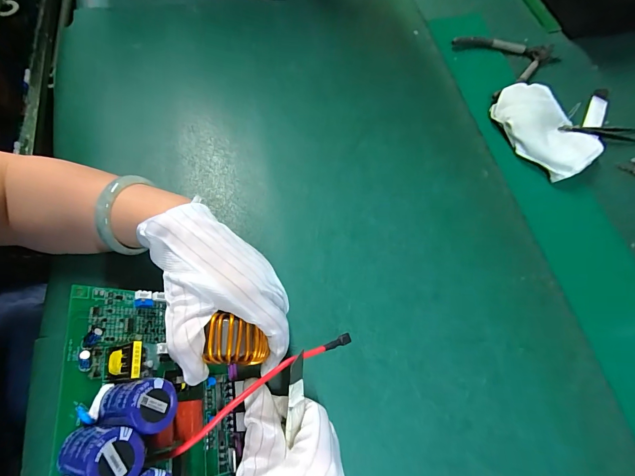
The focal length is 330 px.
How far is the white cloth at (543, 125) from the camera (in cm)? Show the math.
Edge pixels: (501, 90), (582, 172)
Actual size ≈ 14.3 cm
Size in the image = √((582 − 501)² + (172 − 90)²) = 115 px
Depth = focal length × actual size ÷ size in the image = 330 × 14.3 ÷ 115 = 41.0 cm
